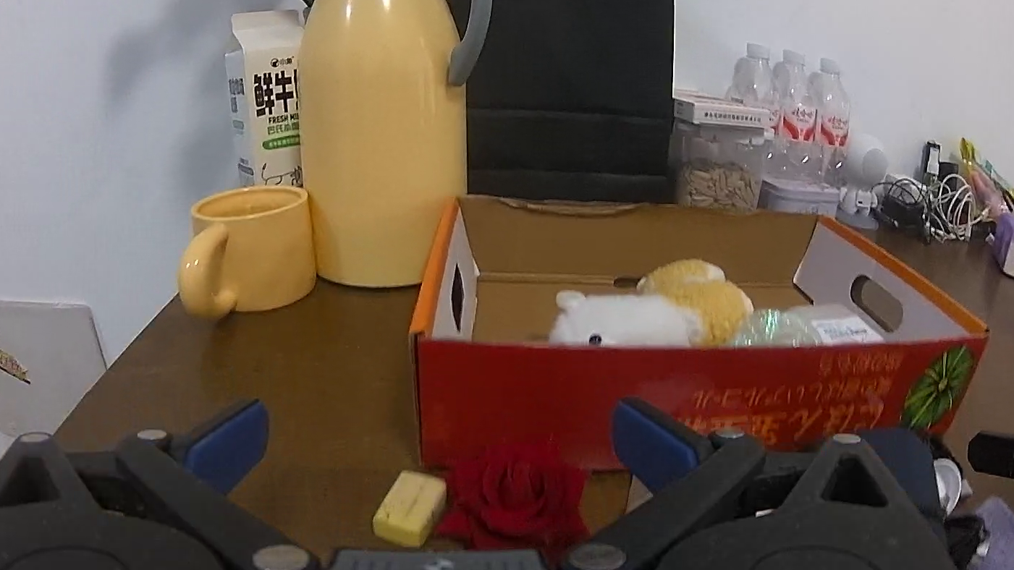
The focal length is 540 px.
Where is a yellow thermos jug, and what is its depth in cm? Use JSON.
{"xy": [386, 64], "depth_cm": 37.4}
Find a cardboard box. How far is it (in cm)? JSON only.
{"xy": [490, 377], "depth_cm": 21.1}
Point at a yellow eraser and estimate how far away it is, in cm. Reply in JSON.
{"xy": [410, 511], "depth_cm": 20.3}
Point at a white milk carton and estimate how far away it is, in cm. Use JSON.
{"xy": [261, 57], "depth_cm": 44.4}
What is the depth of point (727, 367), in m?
0.200
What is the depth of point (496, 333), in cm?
36.3
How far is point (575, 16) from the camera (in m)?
0.492
